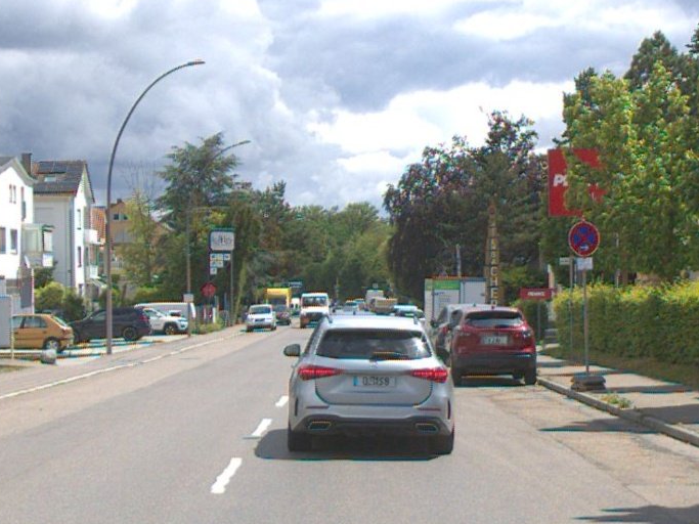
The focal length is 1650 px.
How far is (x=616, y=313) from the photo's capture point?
4221 cm

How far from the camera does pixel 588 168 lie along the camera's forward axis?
170 ft

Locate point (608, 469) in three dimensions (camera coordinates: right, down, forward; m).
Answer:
(2.59, 1.98, 16.42)

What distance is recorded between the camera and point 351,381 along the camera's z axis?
1678cm

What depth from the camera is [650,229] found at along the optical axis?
38026mm

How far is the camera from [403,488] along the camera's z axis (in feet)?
47.2

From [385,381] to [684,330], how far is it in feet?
60.6

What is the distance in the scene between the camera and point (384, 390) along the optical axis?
1673 cm

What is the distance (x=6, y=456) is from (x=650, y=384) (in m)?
15.8

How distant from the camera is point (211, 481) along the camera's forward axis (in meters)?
14.7

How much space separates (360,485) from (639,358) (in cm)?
2588

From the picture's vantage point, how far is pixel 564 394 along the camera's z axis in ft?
100

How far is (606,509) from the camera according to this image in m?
13.1

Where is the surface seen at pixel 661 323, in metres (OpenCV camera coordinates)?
(6.95, 1.33, 36.62)

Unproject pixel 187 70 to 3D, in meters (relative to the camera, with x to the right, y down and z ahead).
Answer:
(-5.76, -6.51, 59.15)

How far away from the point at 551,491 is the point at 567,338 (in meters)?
38.0
